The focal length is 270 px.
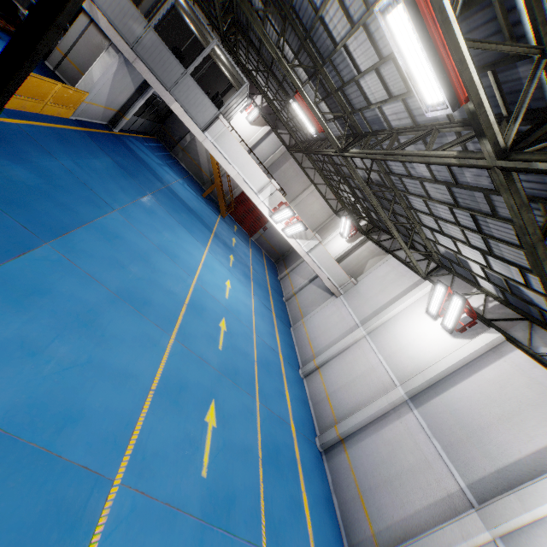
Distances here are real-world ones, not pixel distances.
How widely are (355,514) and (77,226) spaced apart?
12562mm

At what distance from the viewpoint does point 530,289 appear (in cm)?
817

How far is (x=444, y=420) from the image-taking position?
898cm

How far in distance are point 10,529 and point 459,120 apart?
10169mm

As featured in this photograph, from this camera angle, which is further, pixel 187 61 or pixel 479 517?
pixel 187 61

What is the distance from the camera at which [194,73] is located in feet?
71.8

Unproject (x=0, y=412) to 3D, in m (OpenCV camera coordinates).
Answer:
(-4.12, 2.10, 4.13)

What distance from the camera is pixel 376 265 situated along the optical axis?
674 inches

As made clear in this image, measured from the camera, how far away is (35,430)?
4320 millimetres

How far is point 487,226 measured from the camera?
7918mm

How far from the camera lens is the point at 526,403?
313 inches

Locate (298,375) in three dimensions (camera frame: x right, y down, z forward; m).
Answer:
(1.33, 5.38, 14.41)

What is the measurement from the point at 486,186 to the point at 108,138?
17077 millimetres

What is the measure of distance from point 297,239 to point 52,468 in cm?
1341

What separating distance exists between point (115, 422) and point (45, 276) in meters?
3.65

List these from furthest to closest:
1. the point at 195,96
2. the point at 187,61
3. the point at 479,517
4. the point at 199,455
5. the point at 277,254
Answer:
the point at 277,254 > the point at 187,61 > the point at 195,96 > the point at 479,517 > the point at 199,455

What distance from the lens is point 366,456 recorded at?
32.2 feet

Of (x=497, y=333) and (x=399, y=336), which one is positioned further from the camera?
(x=399, y=336)

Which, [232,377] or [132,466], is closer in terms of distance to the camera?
[132,466]

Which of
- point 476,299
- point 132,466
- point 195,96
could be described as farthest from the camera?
point 195,96

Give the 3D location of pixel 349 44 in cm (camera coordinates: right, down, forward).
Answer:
(208, -628, 752)

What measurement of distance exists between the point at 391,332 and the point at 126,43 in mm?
17061

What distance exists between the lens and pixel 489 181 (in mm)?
6508
